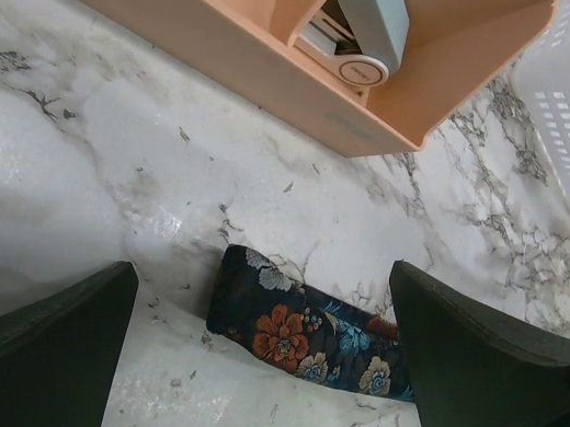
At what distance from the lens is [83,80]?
142mm

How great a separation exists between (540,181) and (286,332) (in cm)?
31.9

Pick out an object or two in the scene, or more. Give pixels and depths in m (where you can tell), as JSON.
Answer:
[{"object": "tie", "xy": [306, 338]}, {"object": "counter", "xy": [70, 158], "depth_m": 0.140}]

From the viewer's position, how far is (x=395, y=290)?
0.147 m

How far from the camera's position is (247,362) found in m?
0.186

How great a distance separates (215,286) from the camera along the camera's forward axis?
15.9 cm

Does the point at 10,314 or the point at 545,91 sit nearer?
the point at 10,314

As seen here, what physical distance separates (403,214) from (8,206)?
0.199 m

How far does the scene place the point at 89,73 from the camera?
143 millimetres

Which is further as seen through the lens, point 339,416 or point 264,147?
point 339,416

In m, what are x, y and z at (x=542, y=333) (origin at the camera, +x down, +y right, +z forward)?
(0.024, 0.052, 0.086)

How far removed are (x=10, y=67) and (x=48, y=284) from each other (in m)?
0.068

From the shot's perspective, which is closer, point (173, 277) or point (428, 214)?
point (173, 277)

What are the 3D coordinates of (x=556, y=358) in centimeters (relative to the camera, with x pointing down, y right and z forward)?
(2.3, 4.3, 6.8)

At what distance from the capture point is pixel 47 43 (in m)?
0.135

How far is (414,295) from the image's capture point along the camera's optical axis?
0.126 meters

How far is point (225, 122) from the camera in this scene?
0.177 meters

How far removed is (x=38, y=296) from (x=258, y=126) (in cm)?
10.6
